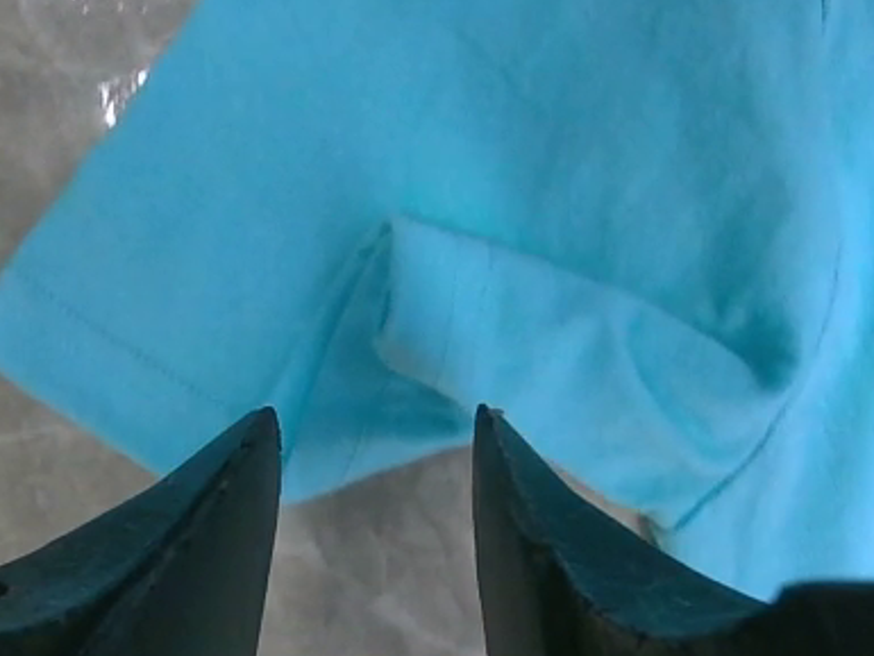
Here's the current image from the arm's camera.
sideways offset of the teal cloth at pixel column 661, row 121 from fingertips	55 mm right
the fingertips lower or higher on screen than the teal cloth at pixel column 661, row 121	lower
